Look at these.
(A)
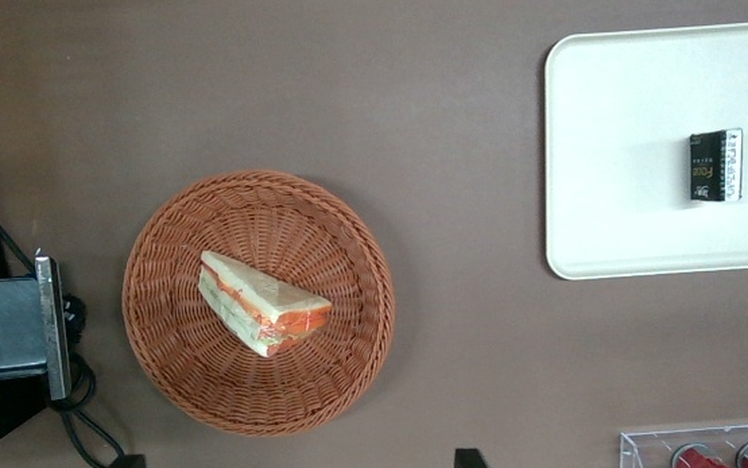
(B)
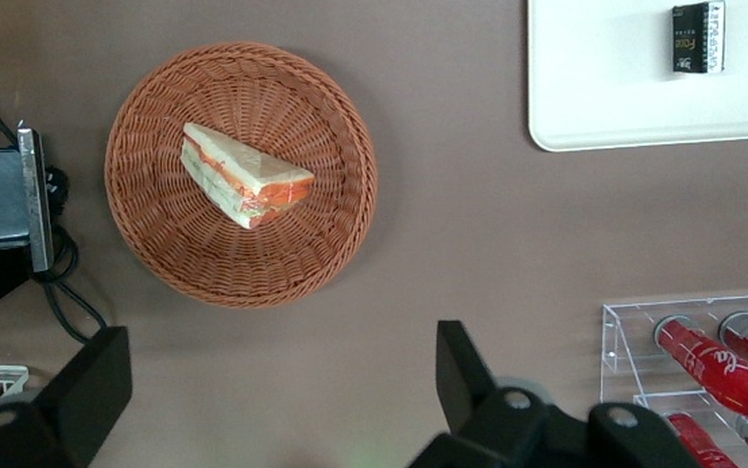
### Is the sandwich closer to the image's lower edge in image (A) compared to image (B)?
yes

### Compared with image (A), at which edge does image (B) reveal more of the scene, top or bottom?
bottom

